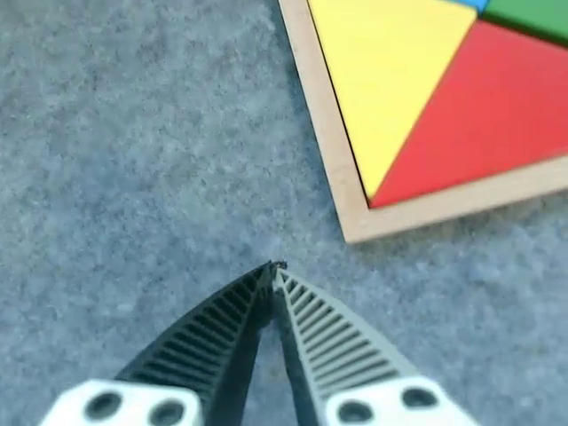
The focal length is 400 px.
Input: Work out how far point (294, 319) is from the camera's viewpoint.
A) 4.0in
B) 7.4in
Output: A)
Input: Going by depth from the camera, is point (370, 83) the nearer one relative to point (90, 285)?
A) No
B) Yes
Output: B)
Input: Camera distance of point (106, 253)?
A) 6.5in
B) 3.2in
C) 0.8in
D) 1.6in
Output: A)
